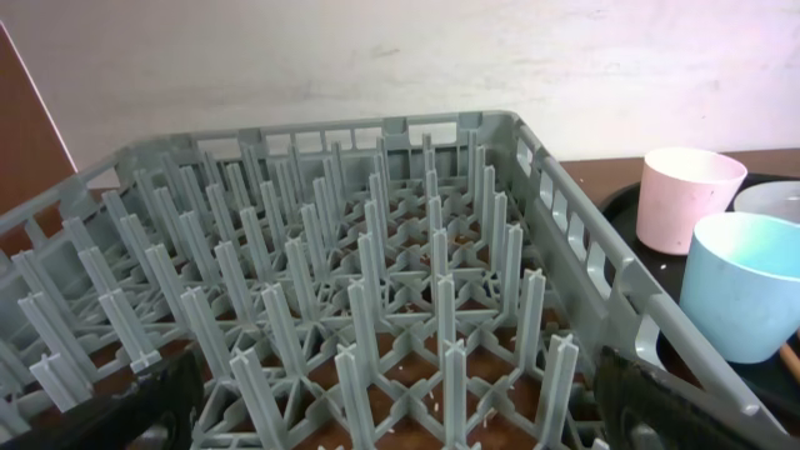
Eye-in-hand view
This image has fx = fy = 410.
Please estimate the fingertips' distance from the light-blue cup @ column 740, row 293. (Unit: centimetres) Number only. 25.8
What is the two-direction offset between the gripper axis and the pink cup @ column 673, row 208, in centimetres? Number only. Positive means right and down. (24.2, 7.1)
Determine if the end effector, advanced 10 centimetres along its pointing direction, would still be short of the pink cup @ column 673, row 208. yes
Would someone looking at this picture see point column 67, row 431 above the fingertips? no
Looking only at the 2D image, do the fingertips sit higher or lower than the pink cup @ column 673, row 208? lower
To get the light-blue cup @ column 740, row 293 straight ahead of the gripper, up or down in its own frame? down
